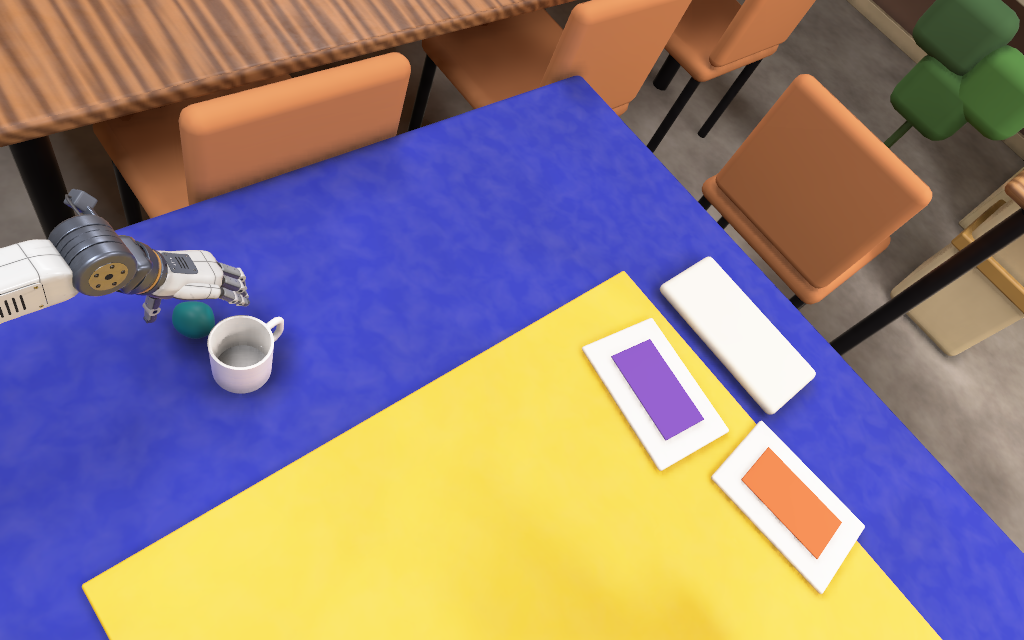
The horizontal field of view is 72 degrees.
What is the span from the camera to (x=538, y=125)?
5.173ft

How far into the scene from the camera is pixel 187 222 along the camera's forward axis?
1.19 meters

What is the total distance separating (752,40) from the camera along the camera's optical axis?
91.10 inches

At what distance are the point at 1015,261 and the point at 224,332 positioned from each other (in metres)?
2.55

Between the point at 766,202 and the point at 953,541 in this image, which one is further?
the point at 766,202

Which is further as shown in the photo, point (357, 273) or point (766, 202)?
point (766, 202)

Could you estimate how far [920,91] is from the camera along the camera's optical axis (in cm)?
238.4

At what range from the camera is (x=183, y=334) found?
3.488 ft

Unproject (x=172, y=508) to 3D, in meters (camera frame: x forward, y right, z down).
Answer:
(0.958, -0.465, 0.258)

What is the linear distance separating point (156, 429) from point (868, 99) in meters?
3.66

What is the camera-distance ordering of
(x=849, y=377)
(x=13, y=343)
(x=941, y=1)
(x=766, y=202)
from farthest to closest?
(x=941, y=1) > (x=766, y=202) > (x=849, y=377) > (x=13, y=343)

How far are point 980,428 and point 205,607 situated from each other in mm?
2716

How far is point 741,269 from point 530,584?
85.5 centimetres

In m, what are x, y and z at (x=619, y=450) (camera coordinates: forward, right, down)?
(1.208, 0.186, 0.225)

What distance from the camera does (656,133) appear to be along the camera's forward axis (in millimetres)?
2622

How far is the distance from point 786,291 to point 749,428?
4.871 feet

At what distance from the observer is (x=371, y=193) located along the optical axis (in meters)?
1.34

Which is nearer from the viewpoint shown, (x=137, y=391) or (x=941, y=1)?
(x=137, y=391)

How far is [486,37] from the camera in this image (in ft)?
6.77

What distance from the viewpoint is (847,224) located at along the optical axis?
69.68 inches

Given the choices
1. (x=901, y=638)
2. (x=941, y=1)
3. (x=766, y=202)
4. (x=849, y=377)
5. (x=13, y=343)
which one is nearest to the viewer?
(x=13, y=343)

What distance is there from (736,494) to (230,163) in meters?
1.05

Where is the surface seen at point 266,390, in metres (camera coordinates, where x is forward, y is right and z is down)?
(1.081, -0.380, 0.109)
